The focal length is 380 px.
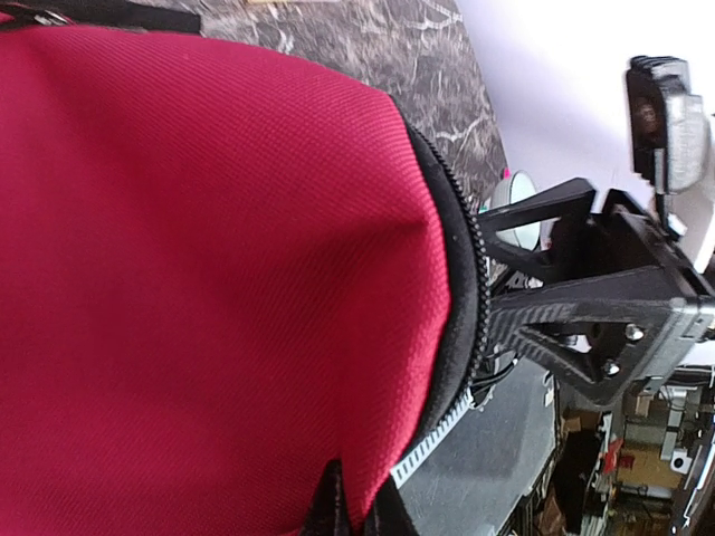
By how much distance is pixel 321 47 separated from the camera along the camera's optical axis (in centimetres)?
32.4

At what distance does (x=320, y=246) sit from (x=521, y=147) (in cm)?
66.6

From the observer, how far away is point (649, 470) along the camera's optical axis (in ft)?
10.291

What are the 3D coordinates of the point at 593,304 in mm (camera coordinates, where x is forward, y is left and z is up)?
(121, -90, -13)

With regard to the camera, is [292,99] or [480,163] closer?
[292,99]

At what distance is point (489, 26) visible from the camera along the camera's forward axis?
1.834ft

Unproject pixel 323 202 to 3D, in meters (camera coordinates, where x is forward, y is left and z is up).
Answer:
(0.080, 0.005, 0.014)

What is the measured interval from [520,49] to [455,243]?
25.96 inches

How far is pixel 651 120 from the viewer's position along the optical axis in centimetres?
11.5

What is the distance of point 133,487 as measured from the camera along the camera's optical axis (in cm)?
9.6

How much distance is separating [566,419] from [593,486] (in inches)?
29.66

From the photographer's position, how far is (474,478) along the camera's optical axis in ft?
1.663

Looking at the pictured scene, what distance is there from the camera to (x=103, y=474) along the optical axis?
0.314 ft

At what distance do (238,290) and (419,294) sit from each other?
4.5cm

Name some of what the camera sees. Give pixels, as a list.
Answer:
- red fabric (223,279)

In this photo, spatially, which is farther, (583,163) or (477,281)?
(583,163)

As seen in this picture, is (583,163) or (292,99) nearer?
(292,99)

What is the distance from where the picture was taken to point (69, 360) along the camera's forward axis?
10.3 centimetres
